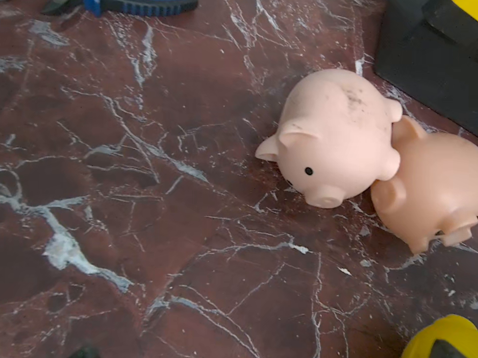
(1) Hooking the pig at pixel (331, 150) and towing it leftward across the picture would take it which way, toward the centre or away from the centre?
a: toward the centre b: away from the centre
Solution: a
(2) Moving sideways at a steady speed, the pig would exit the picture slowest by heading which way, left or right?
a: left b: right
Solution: a
